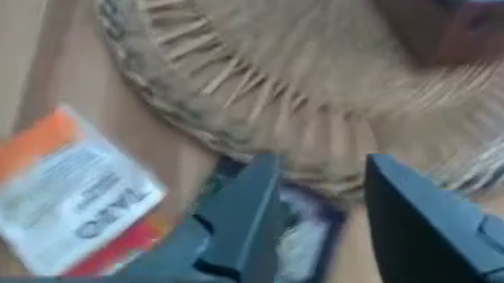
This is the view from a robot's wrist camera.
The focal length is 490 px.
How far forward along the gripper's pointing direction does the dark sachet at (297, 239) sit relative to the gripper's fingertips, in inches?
4.1 inches
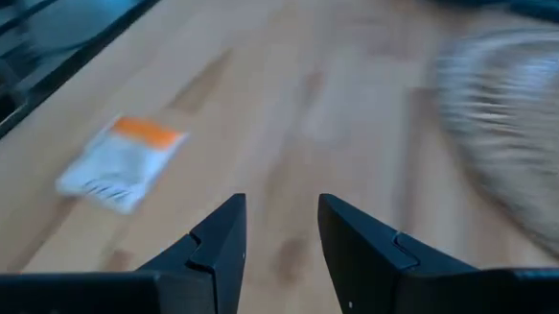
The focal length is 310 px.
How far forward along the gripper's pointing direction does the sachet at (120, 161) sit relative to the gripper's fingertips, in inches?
5.0 inches
